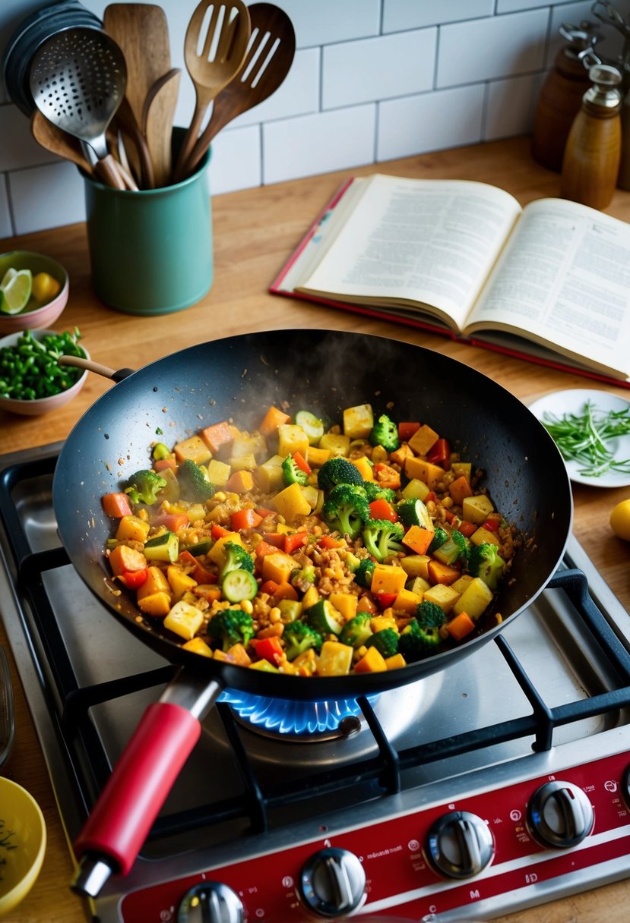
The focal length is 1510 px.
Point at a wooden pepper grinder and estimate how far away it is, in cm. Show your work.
Position in the image: (562, 95)
Opposite edges: (542, 165), (585, 20)
Span in pixels = sqrt((585 - 542)^2 + (165 - 20)^2) = 151 px
Physical span ≈ 13.7 cm
Distance from the camera = focal length * physical span / span in pixels = 1510 * 13.7 / 151 = 137.0 cm
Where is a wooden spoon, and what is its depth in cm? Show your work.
Position in the image: (161, 124)
Opposite edges: (158, 187), (164, 74)
Span in pixels = sqrt((164 - 158)^2 + (187 - 74)^2) = 113 px
Physical span ≈ 8.7 cm
Distance from the camera = focal length * physical span / span in pixels = 1510 * 8.7 / 113 = 116.3 cm
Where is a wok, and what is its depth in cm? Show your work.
Position in the image: (247, 398)
Opposite edges: (76, 846), (454, 362)
Span in pixels = sqrt((454 - 76)^2 + (846 - 362)^2) = 614 px
Physical span ≈ 42.7 cm
Distance from the camera = focal length * physical span / span in pixels = 1510 * 42.7 / 614 = 105.0 cm
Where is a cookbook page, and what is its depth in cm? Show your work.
Position in the image: (416, 246)
Opposite edges: (296, 286), (518, 214)
Span in pixels = sqrt((518 - 296)^2 + (286 - 214)^2) = 233 px
Physical span ≈ 19.7 cm
Distance from the camera = focal length * physical span / span in pixels = 1510 * 19.7 / 233 = 127.7 cm
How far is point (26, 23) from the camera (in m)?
1.159
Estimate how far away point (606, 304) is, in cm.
123.8
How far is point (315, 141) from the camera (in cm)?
136.7
